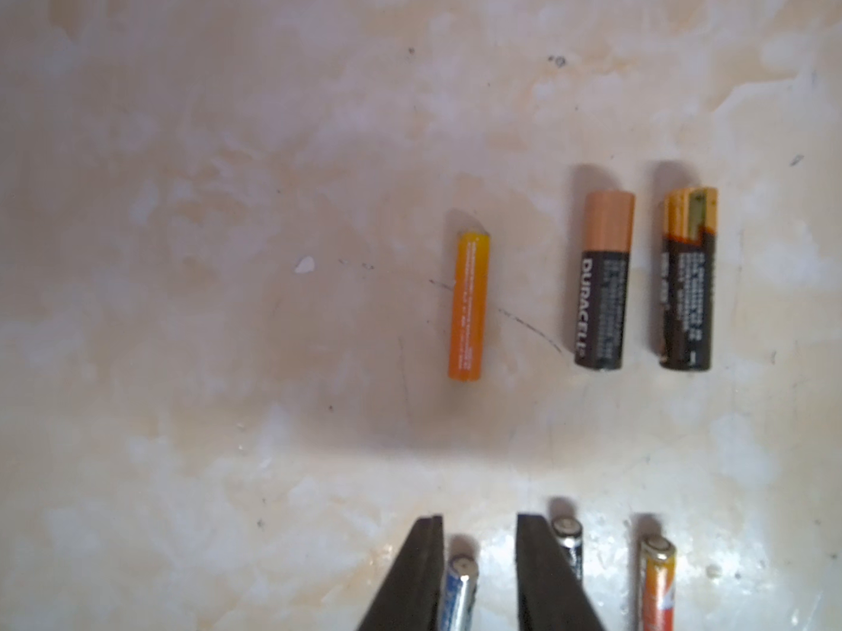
* **hand move to the slim dark battery @ <690, 206>:** 61 mm right / 62 mm up / 51 mm forward
